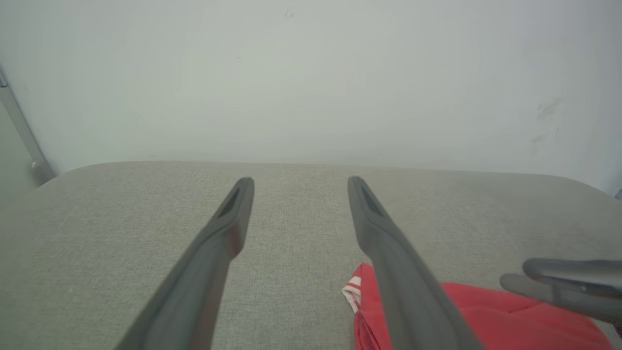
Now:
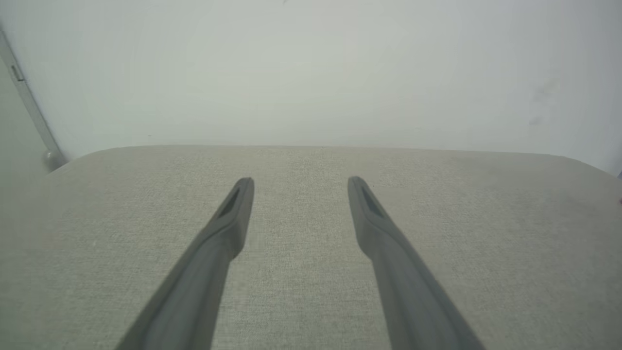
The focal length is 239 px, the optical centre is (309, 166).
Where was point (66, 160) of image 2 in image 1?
[53, 173]
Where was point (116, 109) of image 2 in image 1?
[106, 118]
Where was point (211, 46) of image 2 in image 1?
[207, 56]
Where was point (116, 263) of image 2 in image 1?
[95, 317]
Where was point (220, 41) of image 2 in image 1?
[217, 51]
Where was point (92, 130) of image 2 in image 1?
[79, 139]
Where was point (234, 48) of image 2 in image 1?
[232, 58]
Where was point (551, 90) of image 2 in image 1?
[556, 108]
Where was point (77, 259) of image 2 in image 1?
[52, 310]
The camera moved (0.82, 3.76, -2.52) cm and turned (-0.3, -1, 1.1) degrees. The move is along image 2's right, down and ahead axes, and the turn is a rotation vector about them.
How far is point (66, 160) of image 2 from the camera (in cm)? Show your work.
Match in image 1: (53, 173)
Lens distortion: too large to triangulate
Depth by eye ~ 68.4 cm
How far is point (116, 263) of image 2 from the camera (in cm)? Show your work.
Match in image 1: (95, 317)
Lens distortion: too large to triangulate
Depth by eye ~ 21.8 cm
